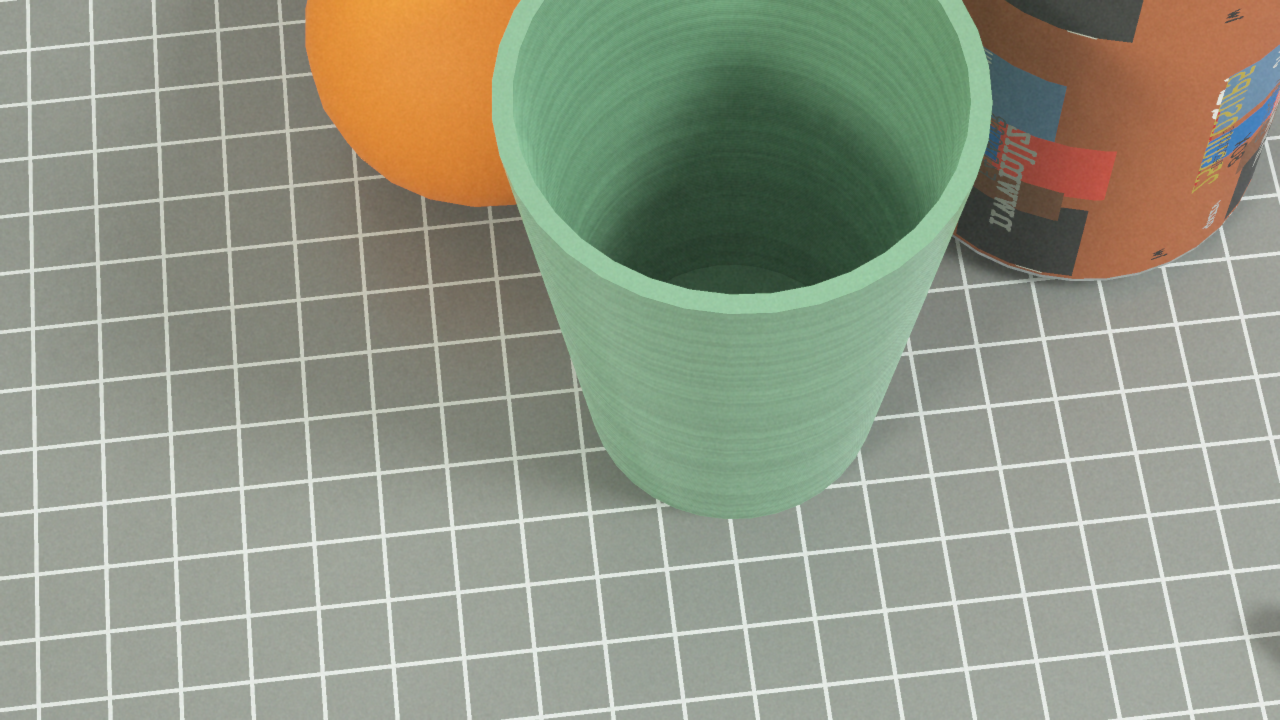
**How long would a straight line from the cup at x=739, y=204 to the surface at x=631, y=135 be? Measure in cm. Just the number.**
3.2

**Estimate the camera's range to the cup at x=739, y=204. Measure in cm. Just the number.**
46.3

**Determine the distance from the surface at x=562, y=699 to the surface at x=700, y=259. Measure in cm. Just the number.**
8.1

**Along the viewing direction, how far away is the surface at x=631, y=135? Measure in cm. Just the number.**
43.8

**For this image, determine the depth of the surface at x=562, y=699. Measure in cm. Just the number.**
44.7

**I want to know how far the surface at x=705, y=8 is from the camera. Measure in cm. Just the number.**
42.0

